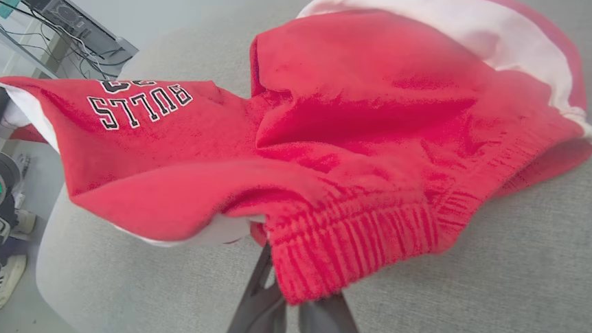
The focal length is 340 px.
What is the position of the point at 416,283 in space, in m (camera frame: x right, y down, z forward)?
(0.068, 0.066, 0.188)

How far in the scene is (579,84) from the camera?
18.8cm

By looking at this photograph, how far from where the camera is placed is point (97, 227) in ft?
1.338

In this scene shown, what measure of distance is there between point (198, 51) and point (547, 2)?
0.394 metres

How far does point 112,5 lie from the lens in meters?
0.999

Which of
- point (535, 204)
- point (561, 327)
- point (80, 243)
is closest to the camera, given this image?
point (561, 327)

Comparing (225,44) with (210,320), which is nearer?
(210,320)

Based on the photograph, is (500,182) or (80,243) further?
(80,243)

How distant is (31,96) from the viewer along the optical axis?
0.178 metres

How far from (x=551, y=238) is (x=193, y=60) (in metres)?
0.439

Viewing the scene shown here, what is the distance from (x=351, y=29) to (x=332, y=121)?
0.067m

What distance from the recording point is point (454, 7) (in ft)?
0.682

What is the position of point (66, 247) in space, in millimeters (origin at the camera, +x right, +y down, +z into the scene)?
(-310, 110, 442)

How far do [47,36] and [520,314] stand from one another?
7.211ft

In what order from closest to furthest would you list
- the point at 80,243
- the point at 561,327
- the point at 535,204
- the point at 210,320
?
the point at 561,327 < the point at 535,204 < the point at 210,320 < the point at 80,243

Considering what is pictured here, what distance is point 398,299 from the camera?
190 mm

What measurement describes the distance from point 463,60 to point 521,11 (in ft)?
0.142

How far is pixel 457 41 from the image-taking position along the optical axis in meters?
0.204

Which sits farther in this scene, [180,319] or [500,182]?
[180,319]

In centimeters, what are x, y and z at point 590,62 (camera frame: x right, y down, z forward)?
(16.9, -5.9, 19.6)

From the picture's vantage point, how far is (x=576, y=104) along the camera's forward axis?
181 millimetres

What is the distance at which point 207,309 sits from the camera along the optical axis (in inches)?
10.41

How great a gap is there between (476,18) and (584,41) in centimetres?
6.9
